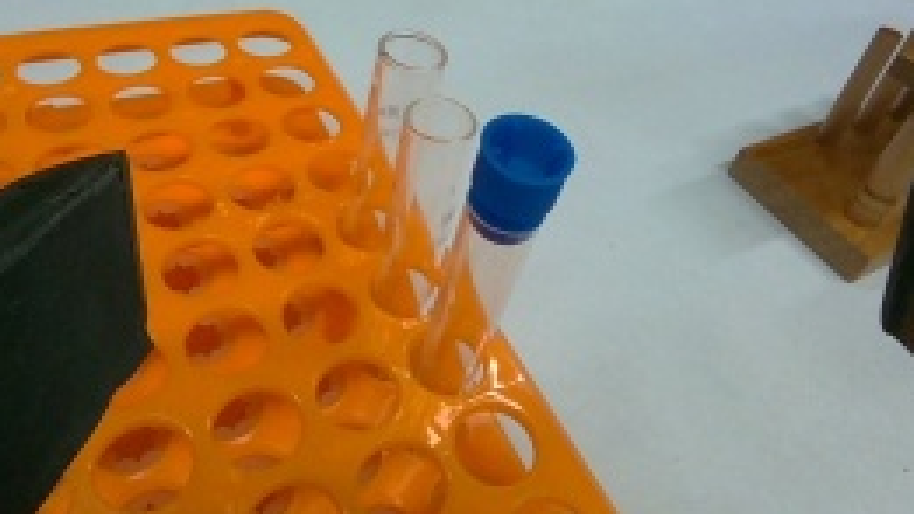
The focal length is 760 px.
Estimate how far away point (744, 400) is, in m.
0.242
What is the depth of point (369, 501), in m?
0.153
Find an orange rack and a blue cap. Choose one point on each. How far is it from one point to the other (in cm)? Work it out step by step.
Orange rack: pixel (278, 459), depth ~ 15.6 cm
Blue cap: pixel (527, 152), depth ~ 13.2 cm
Gap across the image ~ 8.0 cm
Depth gap = 15.6 - 13.2 = 2.4 cm
Total distance = sqrt(gap across the image**2 + depth gap**2) = sqrt(8.0**2 + 2.4**2) = 8.4 cm
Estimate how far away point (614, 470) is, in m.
0.216
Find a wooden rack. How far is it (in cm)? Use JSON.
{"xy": [831, 173], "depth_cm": 31.7}
